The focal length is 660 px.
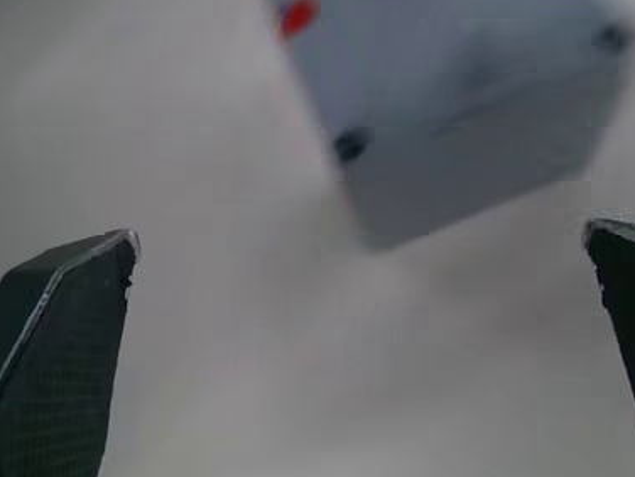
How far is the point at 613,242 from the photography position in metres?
0.095

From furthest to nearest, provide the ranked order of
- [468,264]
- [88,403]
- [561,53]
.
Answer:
[468,264] → [561,53] → [88,403]

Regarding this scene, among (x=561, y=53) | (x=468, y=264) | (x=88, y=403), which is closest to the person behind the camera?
(x=88, y=403)

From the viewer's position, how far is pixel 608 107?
0.152 metres

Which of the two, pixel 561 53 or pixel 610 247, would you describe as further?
pixel 561 53

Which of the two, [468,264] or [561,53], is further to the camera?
[468,264]

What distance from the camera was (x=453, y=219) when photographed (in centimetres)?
17.9

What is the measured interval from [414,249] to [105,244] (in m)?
0.106

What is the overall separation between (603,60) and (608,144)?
0.053 metres

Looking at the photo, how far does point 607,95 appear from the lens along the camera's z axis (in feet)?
0.479

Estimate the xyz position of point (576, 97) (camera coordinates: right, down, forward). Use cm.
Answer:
(5.6, -3.0, 14.1)

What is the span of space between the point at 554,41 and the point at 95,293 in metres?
0.104

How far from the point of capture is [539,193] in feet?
0.588

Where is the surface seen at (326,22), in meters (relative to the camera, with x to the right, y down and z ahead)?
(0.002, -0.049, 0.149)

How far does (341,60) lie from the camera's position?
14.5cm

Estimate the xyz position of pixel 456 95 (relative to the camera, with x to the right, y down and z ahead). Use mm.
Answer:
(29, -29, 136)

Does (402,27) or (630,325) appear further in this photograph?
(402,27)

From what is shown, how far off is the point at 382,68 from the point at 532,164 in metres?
0.049

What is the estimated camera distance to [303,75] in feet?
0.475

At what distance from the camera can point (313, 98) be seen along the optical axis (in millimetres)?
142

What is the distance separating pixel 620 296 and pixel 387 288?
0.091 m

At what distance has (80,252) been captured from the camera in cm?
8.5

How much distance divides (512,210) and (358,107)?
6.2 cm
